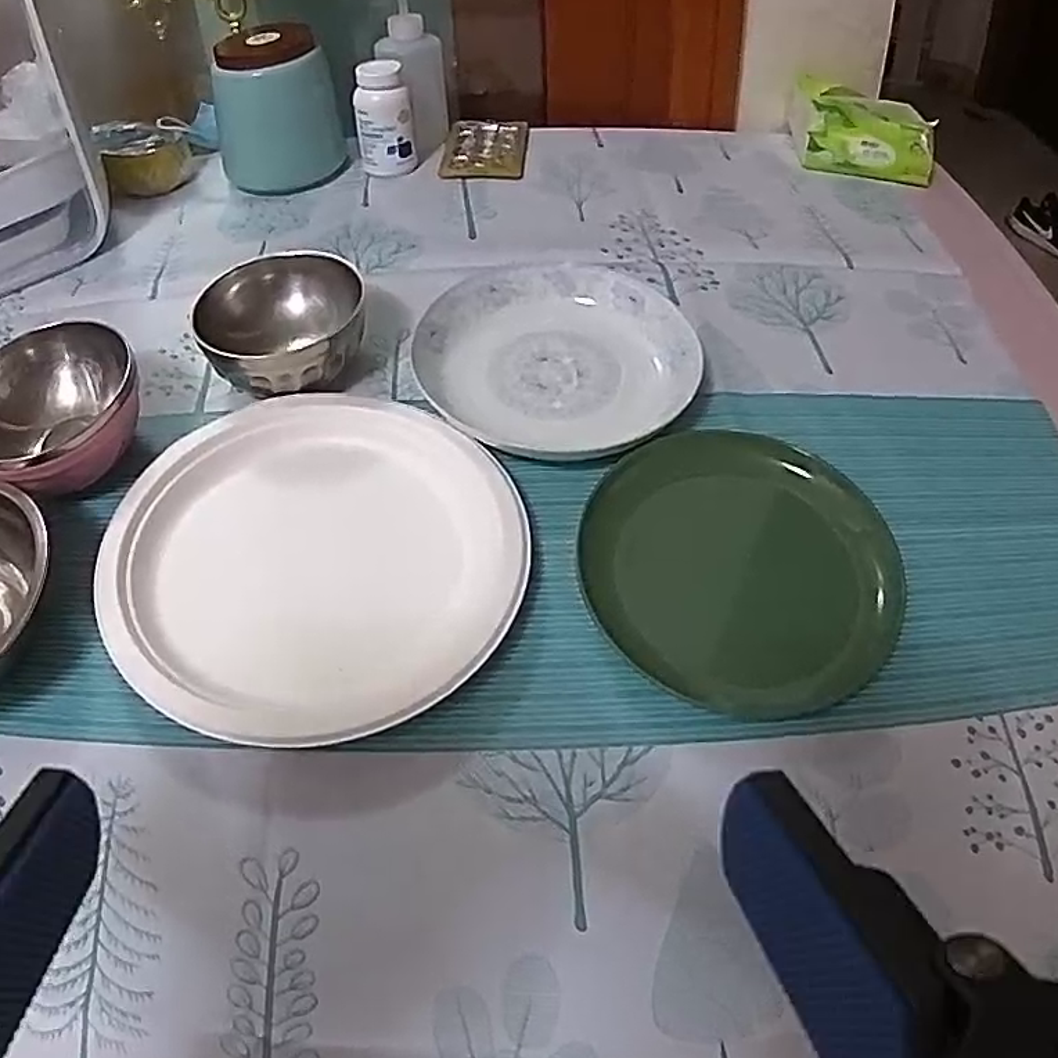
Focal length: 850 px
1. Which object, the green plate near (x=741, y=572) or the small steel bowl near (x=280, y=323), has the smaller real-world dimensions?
small steel bowl
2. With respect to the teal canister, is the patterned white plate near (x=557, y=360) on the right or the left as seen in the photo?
right
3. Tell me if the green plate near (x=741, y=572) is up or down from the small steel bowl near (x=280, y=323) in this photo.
down
